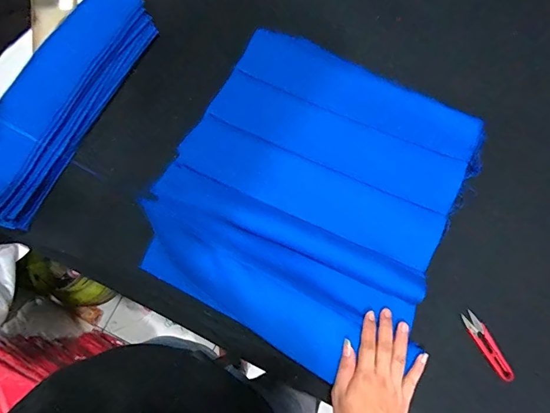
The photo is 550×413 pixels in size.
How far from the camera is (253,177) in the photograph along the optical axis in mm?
622

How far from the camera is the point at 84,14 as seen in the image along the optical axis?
0.640 m

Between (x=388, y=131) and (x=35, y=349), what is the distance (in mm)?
881

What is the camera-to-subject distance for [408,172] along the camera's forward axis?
2.005 feet

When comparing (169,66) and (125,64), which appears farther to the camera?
(169,66)

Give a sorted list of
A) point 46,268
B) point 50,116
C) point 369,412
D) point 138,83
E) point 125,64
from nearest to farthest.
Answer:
1. point 369,412
2. point 50,116
3. point 125,64
4. point 138,83
5. point 46,268

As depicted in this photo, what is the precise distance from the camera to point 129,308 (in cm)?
136.8

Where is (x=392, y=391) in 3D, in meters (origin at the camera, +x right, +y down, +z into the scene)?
(0.160, 0.251, 0.504)

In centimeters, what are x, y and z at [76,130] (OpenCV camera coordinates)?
(-32.5, -12.4, 60.9)

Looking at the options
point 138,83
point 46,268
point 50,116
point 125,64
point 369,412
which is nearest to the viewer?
point 369,412

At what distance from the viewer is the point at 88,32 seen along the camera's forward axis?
2.071 feet

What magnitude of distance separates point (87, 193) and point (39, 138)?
0.542 meters

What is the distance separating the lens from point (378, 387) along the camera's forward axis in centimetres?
49.8

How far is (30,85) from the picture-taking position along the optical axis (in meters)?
0.577

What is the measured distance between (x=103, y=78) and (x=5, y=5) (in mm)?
248

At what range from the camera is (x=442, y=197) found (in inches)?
22.93

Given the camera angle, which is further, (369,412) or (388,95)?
(388,95)

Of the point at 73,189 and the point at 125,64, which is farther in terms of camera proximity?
the point at 73,189

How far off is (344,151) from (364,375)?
347mm

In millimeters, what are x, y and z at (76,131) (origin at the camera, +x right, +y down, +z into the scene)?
(-326, -123, 610)

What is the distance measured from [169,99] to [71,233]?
1.642 ft

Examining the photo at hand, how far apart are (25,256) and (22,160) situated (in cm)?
63.2

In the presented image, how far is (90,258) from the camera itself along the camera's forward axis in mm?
1175
